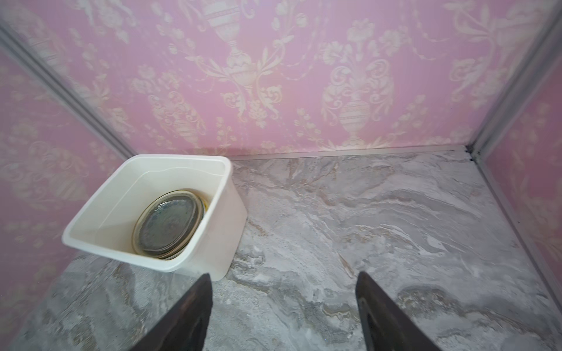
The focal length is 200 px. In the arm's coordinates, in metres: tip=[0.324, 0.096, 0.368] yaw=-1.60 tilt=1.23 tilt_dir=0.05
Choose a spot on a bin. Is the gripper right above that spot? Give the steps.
Bin: at (224, 231)
Spot straight below the gripper: (324, 344)
Error right in the image: about -0.182 m
Error up in the image: about 0.177 m
Image right, in the arm's axes = (cos(yaw), sin(yaw)) = (cos(-1.60), sin(-1.60)) = (-0.029, -1.000)
Image up, in the arm's axes = (-sin(yaw), cos(yaw)) = (1.000, -0.029)
Move = error right * image right + error up * image up = -0.182 * (-0.029, -1.000) + 0.177 * (1.000, -0.029) = (0.182, 0.177) m
Target = tip + move = (0.324, 0.096) + (0.182, 0.177) = (0.506, 0.273) m
Distance to move = sqrt(0.182^2 + 0.177^2) = 0.254 m
Lined up (within 0.02 m)? 0.254 >= 0.02, so no
